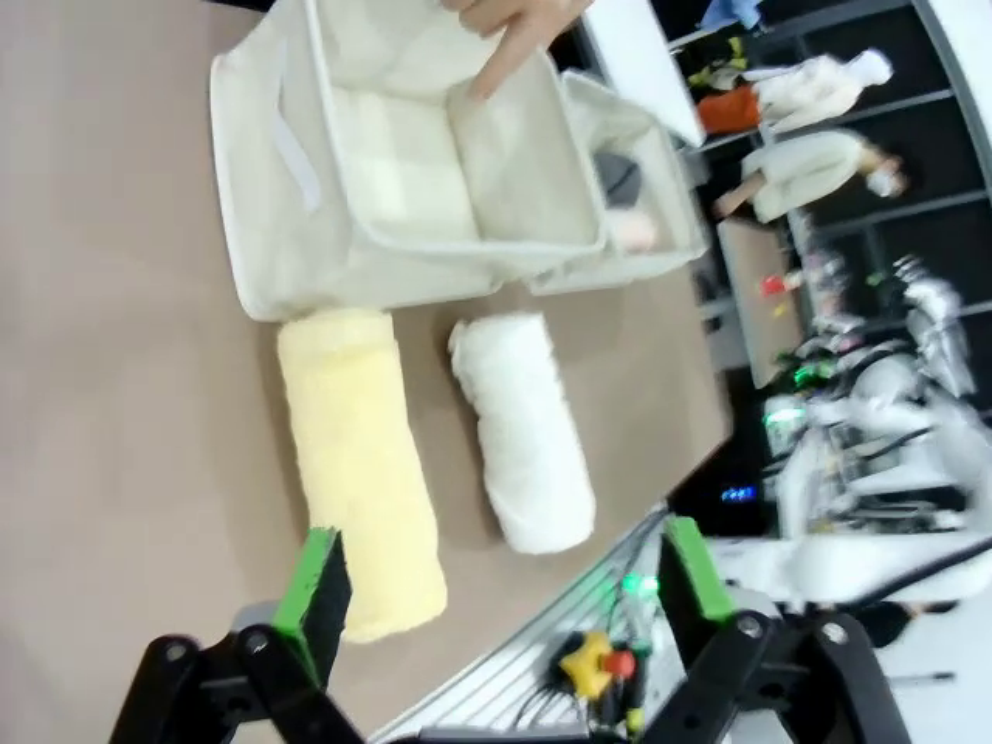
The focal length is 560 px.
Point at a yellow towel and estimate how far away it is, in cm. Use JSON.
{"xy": [360, 467], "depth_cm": 33.0}
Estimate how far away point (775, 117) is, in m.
2.673
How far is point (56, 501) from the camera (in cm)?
23.6
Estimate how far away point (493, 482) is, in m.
0.477
